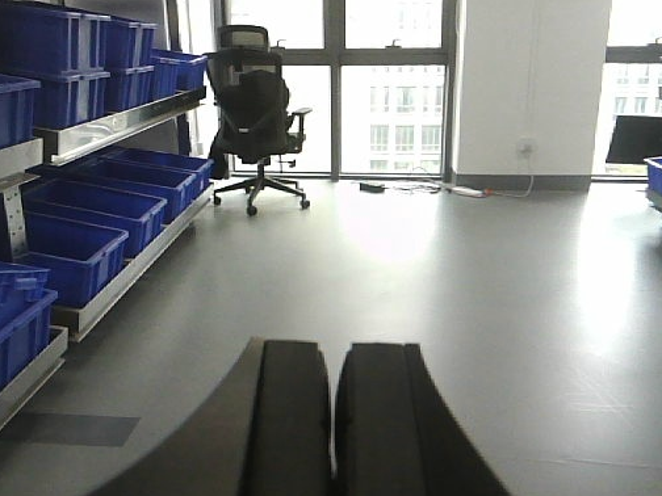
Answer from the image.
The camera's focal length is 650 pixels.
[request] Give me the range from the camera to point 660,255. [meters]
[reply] 3.07
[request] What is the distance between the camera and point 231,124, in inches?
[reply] 152
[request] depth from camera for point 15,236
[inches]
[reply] 78
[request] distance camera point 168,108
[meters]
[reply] 2.99
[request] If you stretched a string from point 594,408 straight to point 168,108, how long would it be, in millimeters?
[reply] 2170
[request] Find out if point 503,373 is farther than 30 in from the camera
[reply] Yes
